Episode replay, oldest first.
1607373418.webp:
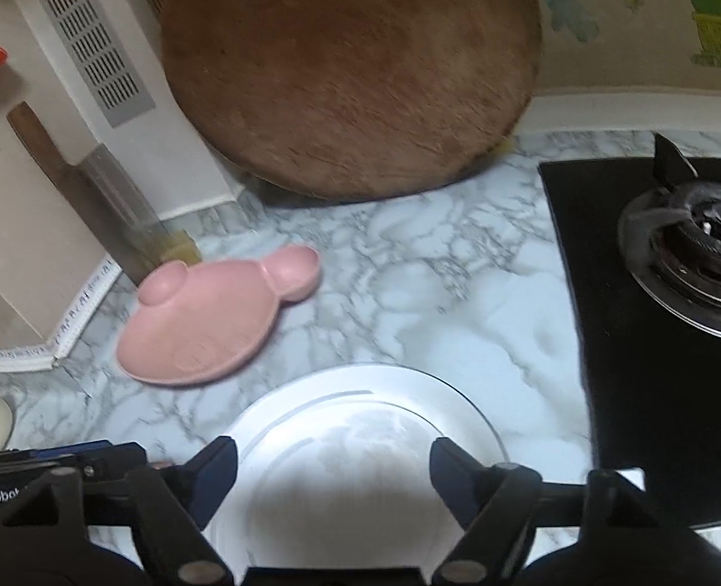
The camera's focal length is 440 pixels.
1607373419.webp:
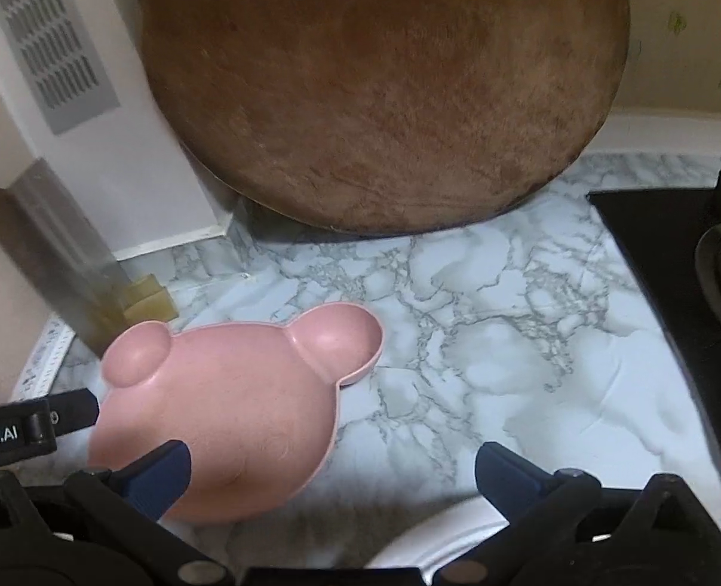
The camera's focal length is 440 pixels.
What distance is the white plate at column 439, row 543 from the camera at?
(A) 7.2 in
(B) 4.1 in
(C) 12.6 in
A
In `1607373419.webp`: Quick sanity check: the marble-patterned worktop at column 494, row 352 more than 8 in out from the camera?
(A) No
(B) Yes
B
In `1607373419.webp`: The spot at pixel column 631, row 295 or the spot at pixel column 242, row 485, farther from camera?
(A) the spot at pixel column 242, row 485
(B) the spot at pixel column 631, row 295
B
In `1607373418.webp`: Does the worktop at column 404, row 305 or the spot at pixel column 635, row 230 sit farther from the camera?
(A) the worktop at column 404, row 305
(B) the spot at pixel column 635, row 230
A
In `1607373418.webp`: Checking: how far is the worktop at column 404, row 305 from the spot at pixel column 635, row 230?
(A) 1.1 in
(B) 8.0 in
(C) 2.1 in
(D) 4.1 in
B
